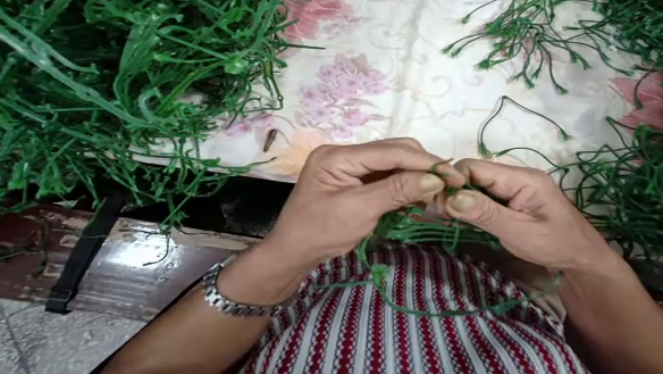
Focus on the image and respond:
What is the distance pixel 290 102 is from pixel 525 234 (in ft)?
0.701

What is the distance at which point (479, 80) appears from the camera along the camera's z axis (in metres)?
0.273

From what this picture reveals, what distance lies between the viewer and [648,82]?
0.250 metres

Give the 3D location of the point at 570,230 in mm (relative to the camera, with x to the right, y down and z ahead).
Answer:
(129, 31, 187)

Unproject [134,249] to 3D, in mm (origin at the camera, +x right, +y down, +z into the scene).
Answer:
(-276, 108, 614)

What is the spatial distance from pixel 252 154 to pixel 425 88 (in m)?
0.157

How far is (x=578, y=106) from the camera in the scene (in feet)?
0.854

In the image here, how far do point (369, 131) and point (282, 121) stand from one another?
0.071 m

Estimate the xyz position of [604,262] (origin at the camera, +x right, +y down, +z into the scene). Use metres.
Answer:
(0.156, 0.057, 0.198)

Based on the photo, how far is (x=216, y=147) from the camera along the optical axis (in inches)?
11.68

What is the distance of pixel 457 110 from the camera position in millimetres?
273

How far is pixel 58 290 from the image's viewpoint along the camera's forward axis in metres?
0.625

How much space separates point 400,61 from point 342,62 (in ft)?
0.164

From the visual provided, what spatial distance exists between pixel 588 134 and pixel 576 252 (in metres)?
0.144

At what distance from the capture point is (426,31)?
0.908 feet

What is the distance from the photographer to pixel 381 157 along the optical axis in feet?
0.586

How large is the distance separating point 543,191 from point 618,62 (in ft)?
0.686

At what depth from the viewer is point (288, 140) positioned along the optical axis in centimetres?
29.0
